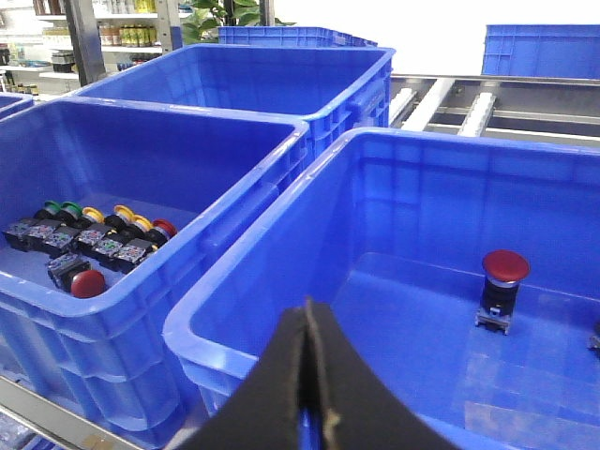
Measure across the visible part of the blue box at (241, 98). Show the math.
True size ≈ 48.6 cm
Endpoints: (79, 94), (388, 102)
Size in pixels = √((388 − 79)² + (102 − 94)²) = 309 px
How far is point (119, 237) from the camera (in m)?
0.603
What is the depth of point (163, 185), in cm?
67.4
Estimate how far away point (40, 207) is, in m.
0.691
